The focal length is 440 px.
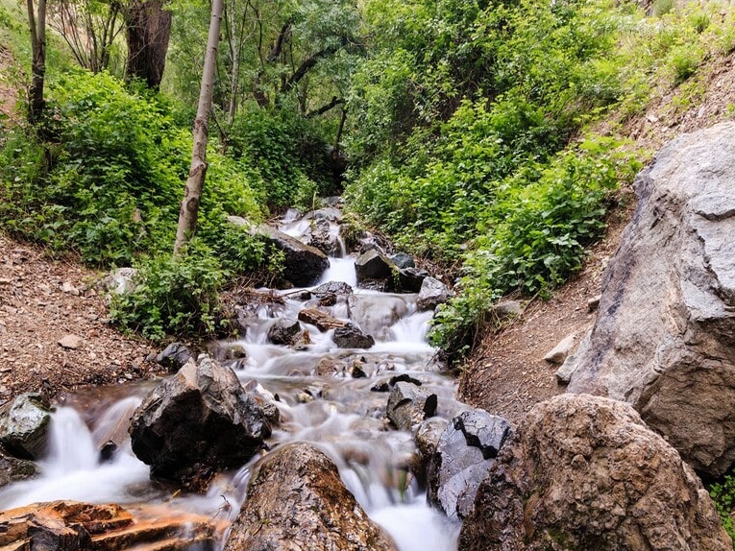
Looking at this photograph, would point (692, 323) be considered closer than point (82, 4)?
Yes

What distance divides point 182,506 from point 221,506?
289 mm

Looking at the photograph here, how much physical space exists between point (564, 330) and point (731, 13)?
19.8ft

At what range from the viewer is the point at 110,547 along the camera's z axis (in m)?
2.74

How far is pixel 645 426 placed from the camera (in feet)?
7.77

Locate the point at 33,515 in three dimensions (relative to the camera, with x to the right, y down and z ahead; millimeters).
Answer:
(-1998, 1439, 2664)

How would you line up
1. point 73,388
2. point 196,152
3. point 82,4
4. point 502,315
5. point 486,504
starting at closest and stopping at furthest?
point 486,504 < point 73,388 < point 502,315 < point 196,152 < point 82,4

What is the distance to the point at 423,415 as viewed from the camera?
4493 mm

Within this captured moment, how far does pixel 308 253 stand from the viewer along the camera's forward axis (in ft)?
30.7

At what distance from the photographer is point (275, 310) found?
7.71 meters

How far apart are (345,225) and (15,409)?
8506mm

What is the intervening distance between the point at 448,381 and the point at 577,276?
6.60ft

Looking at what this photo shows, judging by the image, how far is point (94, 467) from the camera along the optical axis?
393 cm

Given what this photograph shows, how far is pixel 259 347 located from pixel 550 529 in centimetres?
505

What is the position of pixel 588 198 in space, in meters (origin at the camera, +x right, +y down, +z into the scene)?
(2.82, -0.99, 5.64)

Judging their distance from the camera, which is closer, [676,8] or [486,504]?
[486,504]

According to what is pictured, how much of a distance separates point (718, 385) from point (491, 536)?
5.43 feet

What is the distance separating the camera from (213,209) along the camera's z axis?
8.32 meters

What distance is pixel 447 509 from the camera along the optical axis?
132 inches

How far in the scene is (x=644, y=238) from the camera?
378 centimetres

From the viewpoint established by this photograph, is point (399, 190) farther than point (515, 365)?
Yes

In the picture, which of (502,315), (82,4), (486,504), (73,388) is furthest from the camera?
(82,4)

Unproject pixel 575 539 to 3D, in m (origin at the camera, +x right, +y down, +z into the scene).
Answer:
(1.02, 1.30, 2.17)
